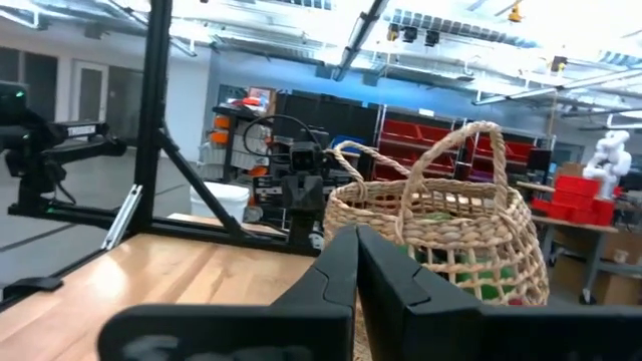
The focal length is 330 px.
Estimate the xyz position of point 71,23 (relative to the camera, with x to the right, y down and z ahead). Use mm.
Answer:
(-3775, -2389, 4830)

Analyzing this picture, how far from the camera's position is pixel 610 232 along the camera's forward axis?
98.77 inches

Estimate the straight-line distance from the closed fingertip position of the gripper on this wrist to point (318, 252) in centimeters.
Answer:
64.4

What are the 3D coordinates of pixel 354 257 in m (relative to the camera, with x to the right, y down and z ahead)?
(0.008, 0.018, 0.079)

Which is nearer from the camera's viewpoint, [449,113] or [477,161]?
[477,161]

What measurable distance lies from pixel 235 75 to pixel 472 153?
12.162ft

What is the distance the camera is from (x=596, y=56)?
163.75 inches

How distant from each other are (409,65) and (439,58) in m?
0.432

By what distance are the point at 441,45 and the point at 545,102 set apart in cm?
193.3

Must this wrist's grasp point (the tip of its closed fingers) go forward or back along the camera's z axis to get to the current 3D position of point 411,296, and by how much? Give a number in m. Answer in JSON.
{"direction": "back", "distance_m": 0.049}

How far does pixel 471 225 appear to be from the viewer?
348 millimetres

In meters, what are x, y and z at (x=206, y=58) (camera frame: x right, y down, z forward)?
(-1.794, -1.907, 4.977)

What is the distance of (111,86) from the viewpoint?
5.007 meters

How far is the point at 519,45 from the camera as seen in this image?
164.64 inches

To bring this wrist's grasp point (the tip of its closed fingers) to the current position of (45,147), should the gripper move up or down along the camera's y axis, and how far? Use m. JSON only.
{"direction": "up", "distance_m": 0.092}

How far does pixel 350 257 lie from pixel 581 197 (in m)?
3.143

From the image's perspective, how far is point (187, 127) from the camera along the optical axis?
4988 millimetres

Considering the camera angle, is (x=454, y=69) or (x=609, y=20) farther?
(x=454, y=69)

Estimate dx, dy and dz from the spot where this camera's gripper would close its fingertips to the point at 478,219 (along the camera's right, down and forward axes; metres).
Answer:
(0.160, 0.022, 0.242)

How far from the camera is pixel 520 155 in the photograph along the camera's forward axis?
444.7 centimetres

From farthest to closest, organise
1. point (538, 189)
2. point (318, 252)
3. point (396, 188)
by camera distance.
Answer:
point (538, 189)
point (318, 252)
point (396, 188)

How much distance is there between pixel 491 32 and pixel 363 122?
75.59 inches

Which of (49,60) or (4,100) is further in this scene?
(49,60)

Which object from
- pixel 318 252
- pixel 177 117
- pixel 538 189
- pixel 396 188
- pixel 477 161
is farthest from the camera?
pixel 177 117

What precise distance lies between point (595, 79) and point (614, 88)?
600 mm

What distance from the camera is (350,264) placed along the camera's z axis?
75 millimetres

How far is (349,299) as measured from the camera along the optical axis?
0.060m
